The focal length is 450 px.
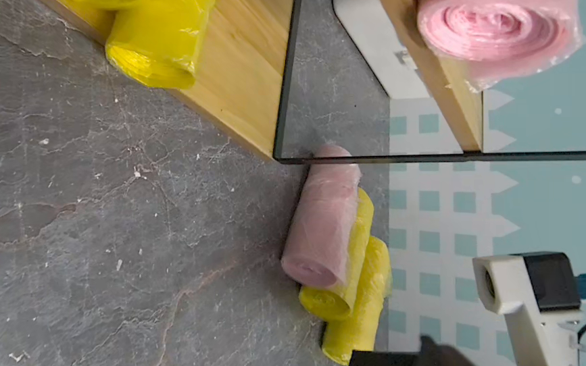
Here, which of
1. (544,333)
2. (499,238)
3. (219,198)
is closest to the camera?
(544,333)

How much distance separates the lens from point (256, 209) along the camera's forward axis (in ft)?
1.345

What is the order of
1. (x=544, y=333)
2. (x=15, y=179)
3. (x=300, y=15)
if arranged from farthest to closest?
(x=300, y=15) > (x=544, y=333) > (x=15, y=179)

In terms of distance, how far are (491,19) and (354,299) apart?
32.2 cm

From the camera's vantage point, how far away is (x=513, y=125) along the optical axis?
75.6cm

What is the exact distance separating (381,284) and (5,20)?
0.449 m

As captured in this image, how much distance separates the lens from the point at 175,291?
316 millimetres

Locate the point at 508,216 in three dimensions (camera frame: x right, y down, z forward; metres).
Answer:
(0.290, 0.037, 0.740)

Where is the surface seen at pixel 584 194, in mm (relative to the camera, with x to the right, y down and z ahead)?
(367, 6, 706)

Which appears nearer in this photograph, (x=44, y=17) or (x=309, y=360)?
(x=44, y=17)

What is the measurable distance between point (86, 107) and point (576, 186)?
0.672m

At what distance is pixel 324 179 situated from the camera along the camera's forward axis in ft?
1.544

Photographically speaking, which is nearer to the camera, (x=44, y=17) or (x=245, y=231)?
(x=44, y=17)

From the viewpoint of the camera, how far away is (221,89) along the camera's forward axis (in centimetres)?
35.0

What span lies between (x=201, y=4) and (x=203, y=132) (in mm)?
109

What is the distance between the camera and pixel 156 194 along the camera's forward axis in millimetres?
298

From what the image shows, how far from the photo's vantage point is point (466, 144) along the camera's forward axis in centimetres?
33.3

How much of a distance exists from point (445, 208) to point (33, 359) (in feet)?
2.175

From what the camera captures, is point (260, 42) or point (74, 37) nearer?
point (74, 37)

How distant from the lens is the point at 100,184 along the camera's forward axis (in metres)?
0.255

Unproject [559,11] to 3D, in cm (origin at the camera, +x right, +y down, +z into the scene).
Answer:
(9.5, -6.1, 18.8)

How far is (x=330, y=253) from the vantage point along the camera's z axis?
1.422 ft

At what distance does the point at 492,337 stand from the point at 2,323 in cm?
67.1
